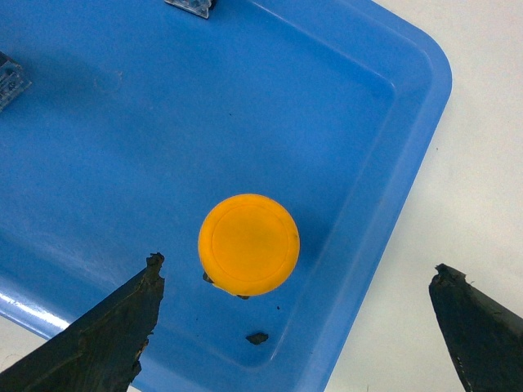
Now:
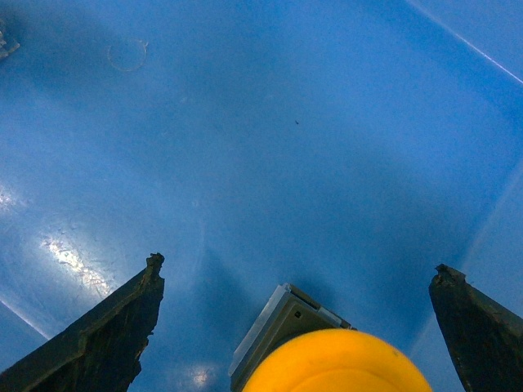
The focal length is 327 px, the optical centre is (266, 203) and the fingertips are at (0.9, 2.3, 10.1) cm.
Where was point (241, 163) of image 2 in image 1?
[196, 145]
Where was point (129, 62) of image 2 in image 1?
[110, 86]
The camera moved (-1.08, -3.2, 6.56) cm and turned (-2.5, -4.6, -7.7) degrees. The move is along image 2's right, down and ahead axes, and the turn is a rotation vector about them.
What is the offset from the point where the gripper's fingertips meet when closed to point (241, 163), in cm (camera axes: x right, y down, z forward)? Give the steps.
Match in image 1: (196, 145)
Lens distortion: small
Corrected for the turn = (196, 145) rotated by (2.5, 4.6, 7.7) degrees = (232, 124)
Disparity in y = 124 − 163 = -39 px
Pixels from centre = 124 − 203 = -79 px
Depth = (focal length × move down − pixels from centre × move ahead) ÷ disparity = (327 × (-3.2) − (-79) × 6.56) ÷ (-39) = (-1046.4 − (-518.24)) ÷ (-39) = -528.16 ÷ (-39) = 13.5 cm
Right of the camera = (x − centre x) × depth ÷ focal length = (241 − 266) × 13.5 ÷ 327 = -1.0 cm
Down from the camera = (y − centre y) × depth ÷ focal length = (163 − 203) × 13.5 ÷ 327 = -1.7 cm
From the fingertips = (right, down, depth) − fingertips = (-1.0, -1.7, 13.5) − (0.9, 2.3, 10.1) = (-1.9, -4.0, 3.4) cm
Between the fingers? no
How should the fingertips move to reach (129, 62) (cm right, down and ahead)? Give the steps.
Match in image 1: (110, 86)
Lens distortion: small
Corrected for the turn = (110, 86) rotated by (2.5, 4.6, 7.7) degrees = (156, 56)
Disparity in x = 156 − 129 = 27 px
Pixels from centre = 156 − 266 = -110 px
Depth = (focal length × move right − pixels from centre × move ahead) ÷ disparity = (327 × (-1.08) − (-110) × 6.56) ÷ 27 = (-353.16 − (-721.6)) ÷ 27 = 368.44 ÷ 27 = 13.6 cm
Right of the camera = (x − centre x) × depth ÷ focal length = (129 − 266) × 13.6 ÷ 327 = -5.7 cm
Down from the camera = (y − centre y) × depth ÷ focal length = (62 − 203) × 13.6 ÷ 327 = -5.9 cm
From the fingertips = (right, down, depth) − fingertips = (-5.7, -5.9, 13.6) − (0.9, 2.3, 10.1) = (-6.6, -8.2, 3.5) cm
Between the fingers? no
